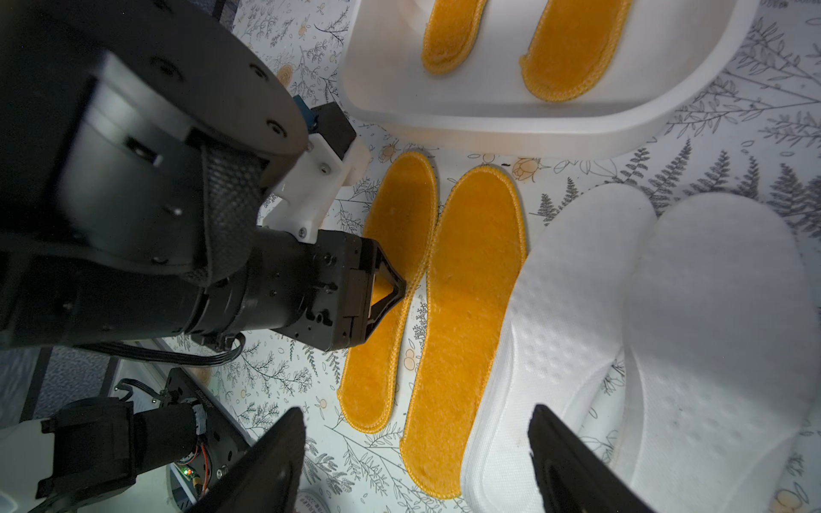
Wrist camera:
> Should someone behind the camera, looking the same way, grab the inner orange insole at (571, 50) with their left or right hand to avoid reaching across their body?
Right.
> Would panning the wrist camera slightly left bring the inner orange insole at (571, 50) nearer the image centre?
No.
